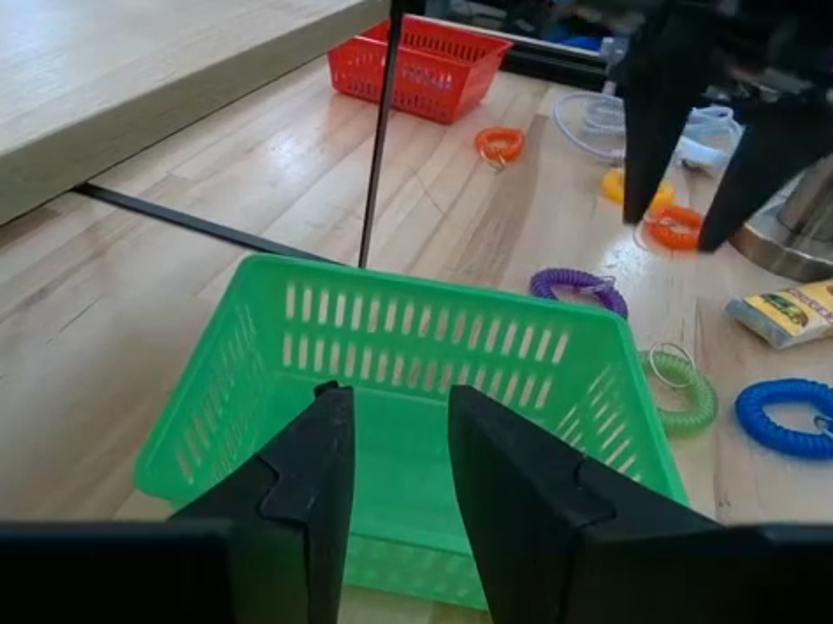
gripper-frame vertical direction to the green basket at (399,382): down
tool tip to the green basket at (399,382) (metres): 0.147
